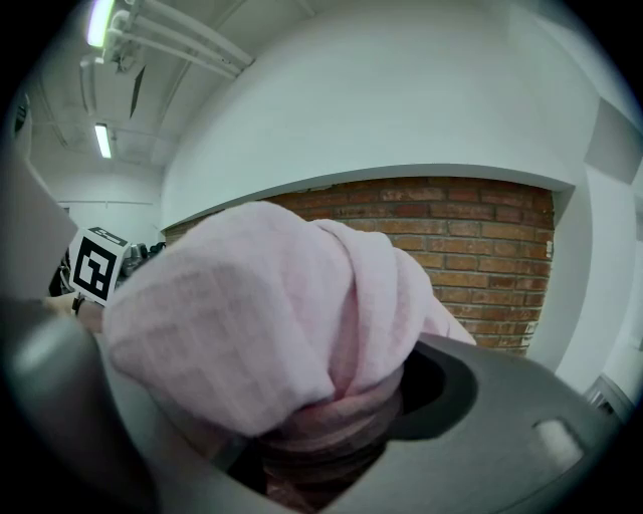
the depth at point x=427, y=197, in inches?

About 18 in.

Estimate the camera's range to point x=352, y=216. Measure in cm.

About 59 cm.

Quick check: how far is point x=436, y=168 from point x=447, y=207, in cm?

About 15 cm.

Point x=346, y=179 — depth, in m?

About 0.51 m.

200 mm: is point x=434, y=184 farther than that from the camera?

Yes.

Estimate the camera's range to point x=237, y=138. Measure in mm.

About 708 mm.

